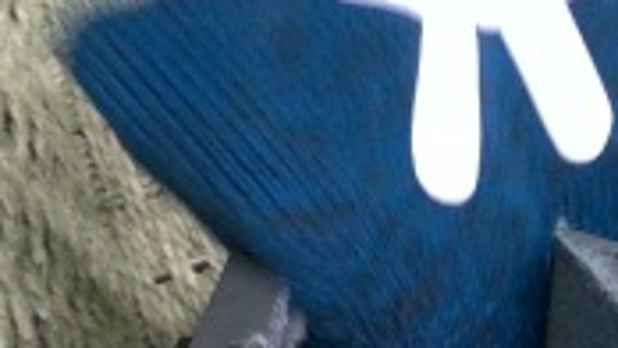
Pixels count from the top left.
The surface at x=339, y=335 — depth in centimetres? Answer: 9.1 centimeters
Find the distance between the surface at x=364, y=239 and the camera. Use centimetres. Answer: 9.4 centimeters
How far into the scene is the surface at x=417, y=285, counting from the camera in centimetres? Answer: 9.4 centimeters
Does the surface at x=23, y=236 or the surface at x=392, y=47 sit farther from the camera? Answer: the surface at x=23, y=236
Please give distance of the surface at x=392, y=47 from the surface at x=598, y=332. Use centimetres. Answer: 4.4 centimeters
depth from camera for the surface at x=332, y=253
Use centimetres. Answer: 9.2 centimeters
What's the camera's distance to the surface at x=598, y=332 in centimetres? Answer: 8.4 centimeters
